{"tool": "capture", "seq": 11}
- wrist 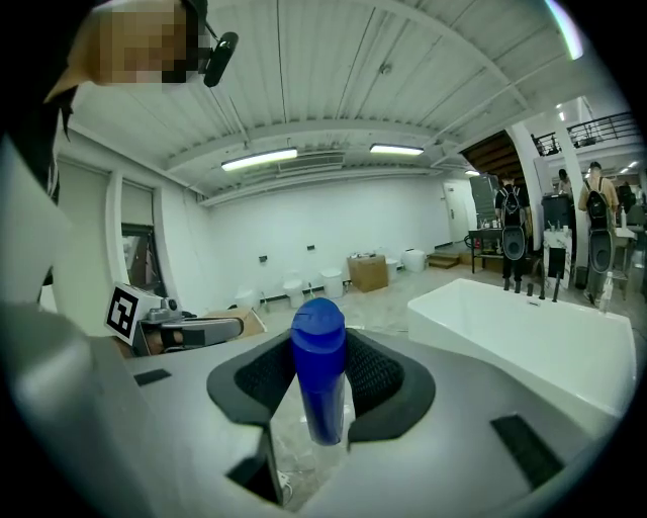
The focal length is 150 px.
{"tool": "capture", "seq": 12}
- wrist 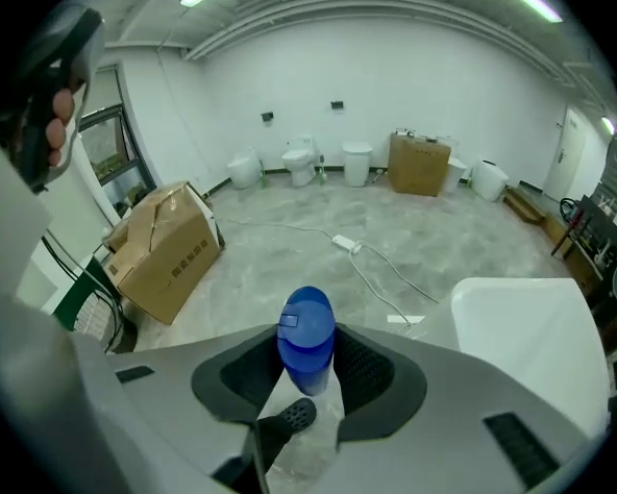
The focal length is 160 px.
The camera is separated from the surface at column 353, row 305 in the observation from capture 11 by 2.5 m.
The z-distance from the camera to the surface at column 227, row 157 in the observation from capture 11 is 2.1 m.
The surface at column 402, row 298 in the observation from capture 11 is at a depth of 2.3 m.
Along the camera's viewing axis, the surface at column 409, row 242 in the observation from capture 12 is 1.1 m out.
